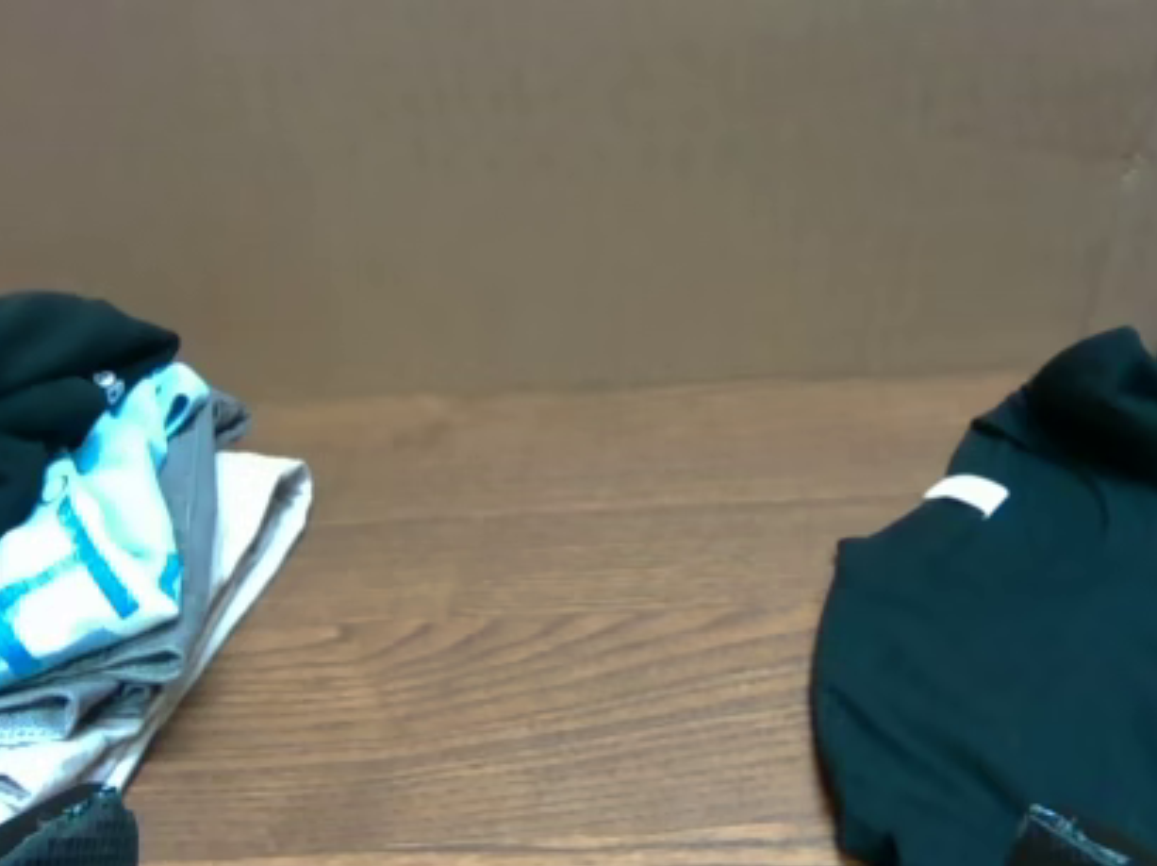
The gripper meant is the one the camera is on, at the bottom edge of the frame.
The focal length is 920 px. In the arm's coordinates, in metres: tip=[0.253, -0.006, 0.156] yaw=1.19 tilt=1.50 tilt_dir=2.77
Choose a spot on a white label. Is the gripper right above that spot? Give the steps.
White label: pixel (974, 491)
Spot straight below the gripper: below the image
Offset right in the image ~ 0.196 m
Offset up in the image ~ 0.345 m
Image right, in the arm's axes = (cos(yaw), sin(yaw)) = (cos(1.19), sin(1.19)) = (0.372, 0.928)
Image up, in the arm's axes = (-sin(yaw), cos(yaw)) = (-0.928, 0.372)
Move = offset right * image right + offset up * image up = 0.196 * (0.372, 0.928) + 0.345 * (-0.928, 0.372) = (-0.247, 0.310) m
Target = tip + move = (0.253, -0.006) + (-0.247, 0.310) = (0.006, 0.304) m
Distance to move = sqrt((-0.247)**2 + 0.310**2) = 0.396 m
Lined up (within 0.02 m)? 0.396 >= 0.02, so no
